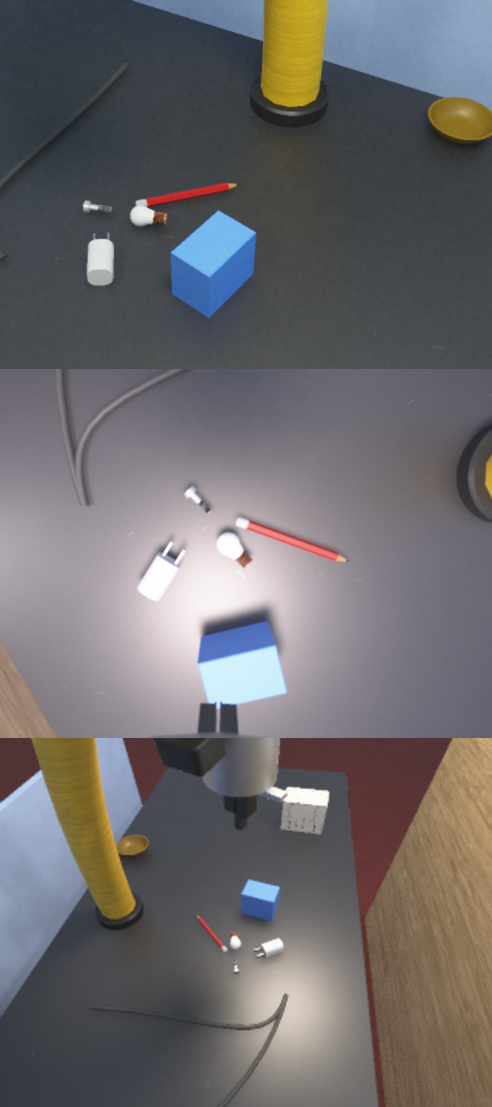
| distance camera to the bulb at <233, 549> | 0.337m. |
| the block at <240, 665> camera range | 0.315m. |
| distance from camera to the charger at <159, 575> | 0.332m. |
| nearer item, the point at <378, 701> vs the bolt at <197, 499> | The bolt at <197, 499>. |
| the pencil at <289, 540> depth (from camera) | 0.350m. |
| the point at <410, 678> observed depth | 0.389m. |
